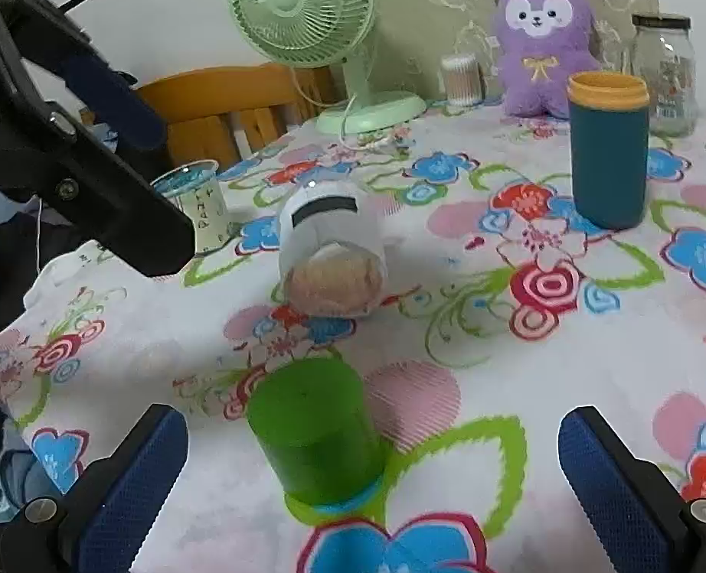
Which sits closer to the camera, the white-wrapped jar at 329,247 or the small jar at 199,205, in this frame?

white-wrapped jar

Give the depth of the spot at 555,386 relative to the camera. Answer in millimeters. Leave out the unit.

215

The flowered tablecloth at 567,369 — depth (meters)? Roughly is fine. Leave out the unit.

0.22

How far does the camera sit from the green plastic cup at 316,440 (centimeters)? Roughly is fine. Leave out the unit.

17

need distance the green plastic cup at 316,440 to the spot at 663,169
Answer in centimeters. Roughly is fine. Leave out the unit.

41

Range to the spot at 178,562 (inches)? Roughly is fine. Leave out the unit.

7

